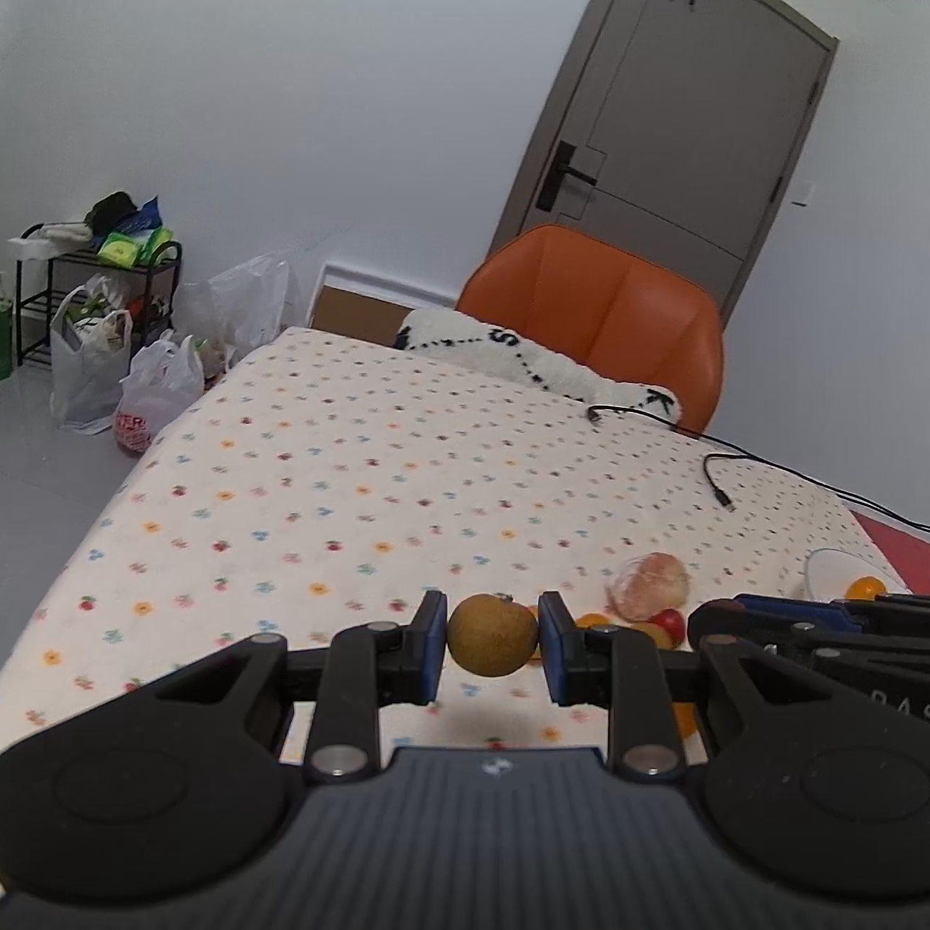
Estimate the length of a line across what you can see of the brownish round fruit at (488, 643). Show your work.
Real span ≈ 2.2 cm
Edge pixels: (479, 674), (503, 599)
Span in the image = √((503 - 479)² + (674 - 599)²) = 79 px
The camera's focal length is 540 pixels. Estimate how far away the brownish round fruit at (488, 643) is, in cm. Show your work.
Distance from the camera = focal length × real span / span in the image = 540 × 2.2 / 79 = 15.0 cm
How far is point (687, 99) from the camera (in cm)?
133.0
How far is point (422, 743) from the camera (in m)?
0.18
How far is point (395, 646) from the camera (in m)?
0.11
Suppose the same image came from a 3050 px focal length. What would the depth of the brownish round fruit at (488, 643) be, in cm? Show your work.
Distance from the camera = focal length × real span / span in the image = 3050 × 2.2 / 79 = 84.9 cm
